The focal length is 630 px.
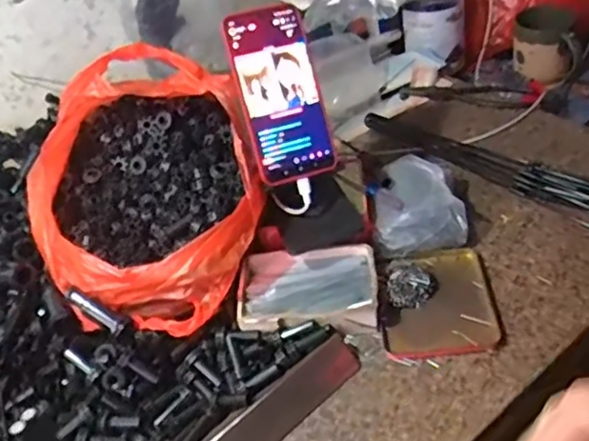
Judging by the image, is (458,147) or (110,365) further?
(458,147)

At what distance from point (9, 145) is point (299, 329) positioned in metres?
0.471

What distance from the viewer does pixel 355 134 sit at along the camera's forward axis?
82.2 cm

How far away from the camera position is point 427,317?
58.1 centimetres

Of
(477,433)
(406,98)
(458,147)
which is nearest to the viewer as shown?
(477,433)

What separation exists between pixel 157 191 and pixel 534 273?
0.377 m

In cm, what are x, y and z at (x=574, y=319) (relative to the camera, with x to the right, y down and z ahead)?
(24.5, 8.7, 54.6)

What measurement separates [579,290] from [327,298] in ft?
0.757

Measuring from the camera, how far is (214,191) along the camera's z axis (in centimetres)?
61.0

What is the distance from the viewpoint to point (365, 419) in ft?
1.689

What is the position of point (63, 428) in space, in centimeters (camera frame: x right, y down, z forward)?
(-18.5, 16.6, 51.5)

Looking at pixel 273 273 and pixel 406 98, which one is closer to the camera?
pixel 273 273

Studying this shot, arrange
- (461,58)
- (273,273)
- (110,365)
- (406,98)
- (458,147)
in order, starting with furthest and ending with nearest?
1. (461,58)
2. (406,98)
3. (458,147)
4. (273,273)
5. (110,365)

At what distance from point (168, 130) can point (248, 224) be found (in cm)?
14.5

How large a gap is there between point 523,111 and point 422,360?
1.341 feet

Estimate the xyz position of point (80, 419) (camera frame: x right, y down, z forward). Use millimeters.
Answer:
(-173, 161, 520)

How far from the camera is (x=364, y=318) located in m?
0.562

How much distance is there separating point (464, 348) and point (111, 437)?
30.6 cm

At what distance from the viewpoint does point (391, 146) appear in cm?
78.0

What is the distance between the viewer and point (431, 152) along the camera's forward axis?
0.767 meters

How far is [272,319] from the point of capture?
1.858 feet

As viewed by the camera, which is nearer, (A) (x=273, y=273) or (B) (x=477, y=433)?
(B) (x=477, y=433)

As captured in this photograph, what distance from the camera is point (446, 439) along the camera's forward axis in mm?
491
